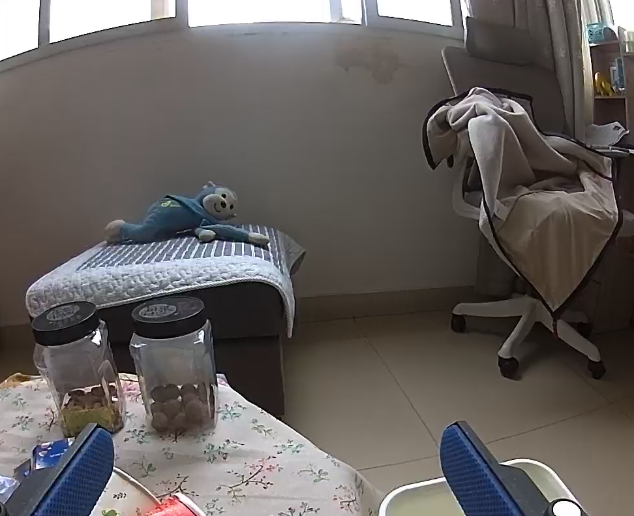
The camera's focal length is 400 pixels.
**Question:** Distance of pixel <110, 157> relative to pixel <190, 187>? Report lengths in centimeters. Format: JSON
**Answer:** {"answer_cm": 29.6}

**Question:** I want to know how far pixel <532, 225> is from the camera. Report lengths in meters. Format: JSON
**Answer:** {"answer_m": 0.873}

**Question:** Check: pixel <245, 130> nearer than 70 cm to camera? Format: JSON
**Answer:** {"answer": false}

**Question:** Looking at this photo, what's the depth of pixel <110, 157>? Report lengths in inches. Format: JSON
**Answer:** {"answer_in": 46.4}

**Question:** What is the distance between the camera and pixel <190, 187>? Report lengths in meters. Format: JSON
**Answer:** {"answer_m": 1.263}

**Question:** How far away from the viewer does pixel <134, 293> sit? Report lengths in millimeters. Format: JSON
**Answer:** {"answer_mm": 707}

